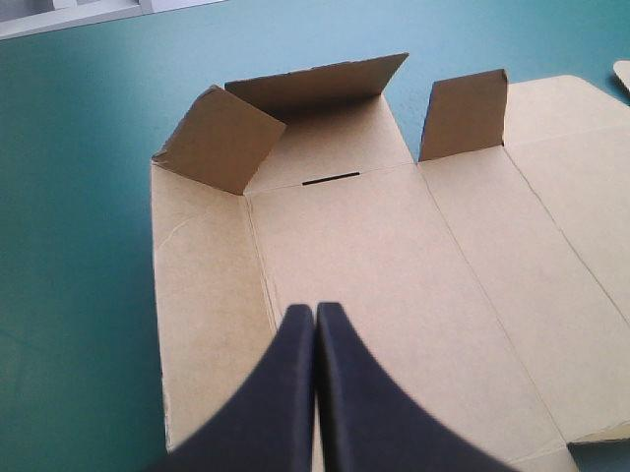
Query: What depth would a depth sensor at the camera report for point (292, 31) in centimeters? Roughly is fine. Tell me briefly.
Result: About 67 centimetres.
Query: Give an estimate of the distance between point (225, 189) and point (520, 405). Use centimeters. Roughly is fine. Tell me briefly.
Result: My estimate is 29 centimetres.
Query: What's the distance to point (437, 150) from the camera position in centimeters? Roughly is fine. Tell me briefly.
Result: Somewhere near 48 centimetres.
